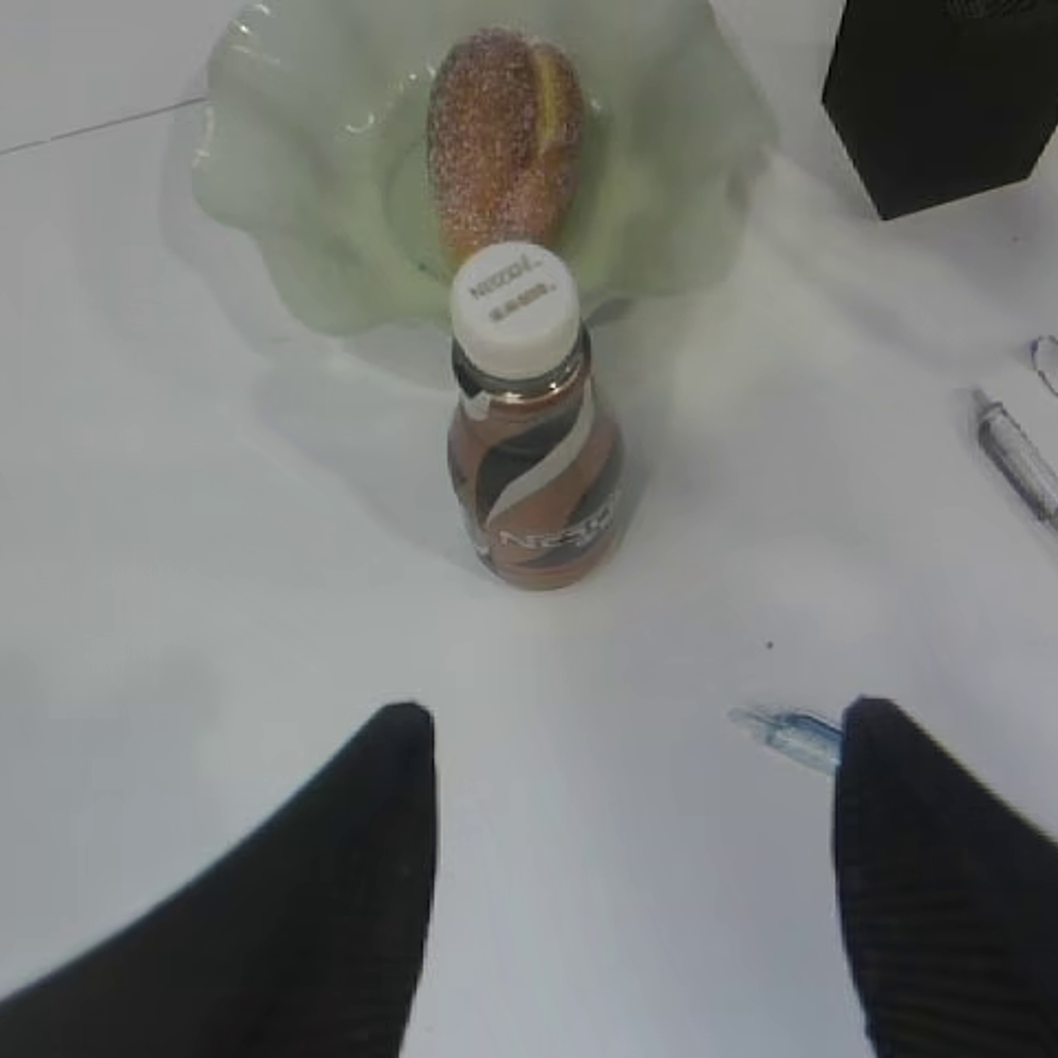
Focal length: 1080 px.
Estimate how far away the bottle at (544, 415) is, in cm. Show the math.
Physical size ≈ 4.7 cm
Edges: (455, 415), (609, 415)
Size in the image = 609 − 455 = 154 px
Depth = focal length × physical size ÷ size in the image = 1080 × 4.7 ÷ 154 = 33.0 cm
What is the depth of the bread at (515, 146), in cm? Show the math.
Physical size ≈ 5.7 cm
Edges: (428, 146), (578, 146)
Size in the image = 578 − 428 = 150 px
Depth = focal length × physical size ÷ size in the image = 1080 × 5.7 ÷ 150 = 41.0 cm
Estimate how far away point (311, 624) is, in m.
0.40
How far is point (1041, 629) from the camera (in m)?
0.40
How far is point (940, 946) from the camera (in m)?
0.09
